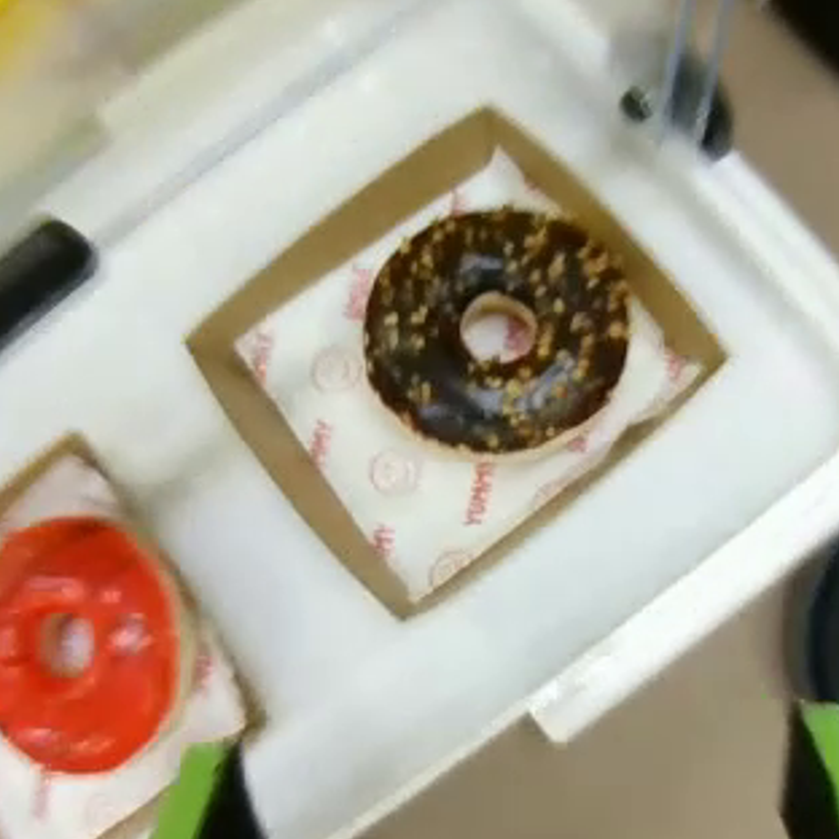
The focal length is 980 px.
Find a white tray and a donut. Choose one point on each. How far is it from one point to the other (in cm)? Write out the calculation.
White tray: pixel (800, 428), depth ≈ 33.2 cm
Donut: pixel (525, 264), depth ≈ 33.0 cm
Difference across the image ≈ 11.4 cm
Depth difference = 33.2 - 33.0 = 0.2 cm
Distance = √(difference across the image² + depth difference²) = √(11.4² + 0.2²) = 11.4 cm
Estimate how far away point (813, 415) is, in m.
0.33
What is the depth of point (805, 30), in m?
0.36
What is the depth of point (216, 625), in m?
0.35
